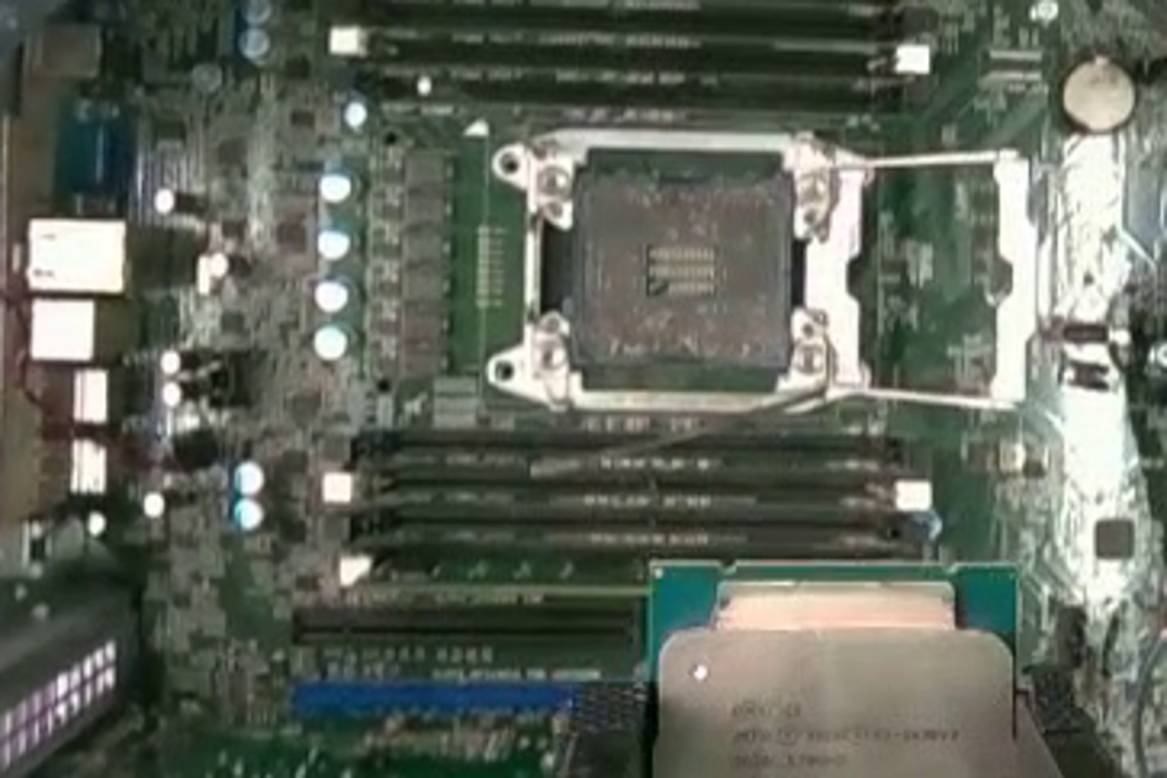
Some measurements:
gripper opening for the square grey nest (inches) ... 2.3
